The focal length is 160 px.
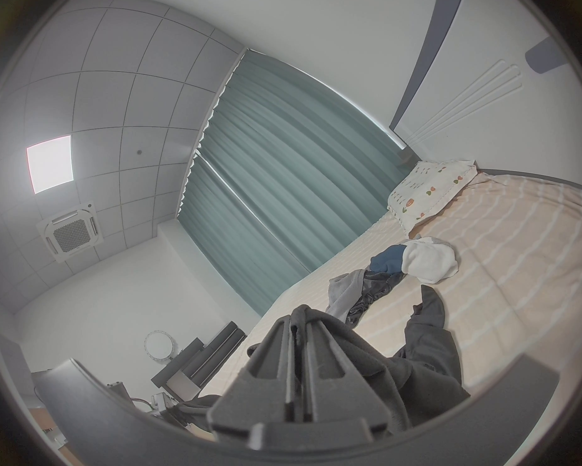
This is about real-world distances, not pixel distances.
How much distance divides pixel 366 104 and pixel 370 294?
1.330m

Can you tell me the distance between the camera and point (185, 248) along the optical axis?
2.849 meters

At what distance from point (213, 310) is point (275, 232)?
6.679 feet

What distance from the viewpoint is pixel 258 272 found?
8.228 ft

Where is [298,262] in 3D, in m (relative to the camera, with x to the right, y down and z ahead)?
(0.096, 0.382, 2.107)

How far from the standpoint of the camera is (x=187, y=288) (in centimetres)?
270.4

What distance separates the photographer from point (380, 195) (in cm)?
144.1

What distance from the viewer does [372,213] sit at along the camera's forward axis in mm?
1529

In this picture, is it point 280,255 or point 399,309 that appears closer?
point 399,309

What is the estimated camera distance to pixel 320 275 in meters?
1.340

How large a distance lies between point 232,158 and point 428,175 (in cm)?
213.6

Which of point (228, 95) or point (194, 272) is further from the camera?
point (194, 272)

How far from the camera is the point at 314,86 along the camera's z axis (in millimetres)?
1301

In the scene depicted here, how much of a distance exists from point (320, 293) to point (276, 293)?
5.539 ft

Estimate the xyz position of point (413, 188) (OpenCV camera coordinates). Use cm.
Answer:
(65.9, -23.9, 73.0)

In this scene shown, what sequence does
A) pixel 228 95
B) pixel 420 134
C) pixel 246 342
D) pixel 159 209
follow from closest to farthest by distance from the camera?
1. pixel 420 134
2. pixel 246 342
3. pixel 228 95
4. pixel 159 209

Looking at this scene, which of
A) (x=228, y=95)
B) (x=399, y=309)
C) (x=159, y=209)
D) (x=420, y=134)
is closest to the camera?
(x=399, y=309)

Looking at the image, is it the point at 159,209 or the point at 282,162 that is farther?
the point at 159,209

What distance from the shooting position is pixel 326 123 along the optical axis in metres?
1.411

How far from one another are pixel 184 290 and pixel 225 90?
132.15 inches

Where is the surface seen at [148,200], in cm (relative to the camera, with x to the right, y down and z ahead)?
(-237.4, -54.1, 215.0)

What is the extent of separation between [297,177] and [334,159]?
0.451 meters

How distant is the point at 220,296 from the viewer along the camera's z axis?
8.910 feet
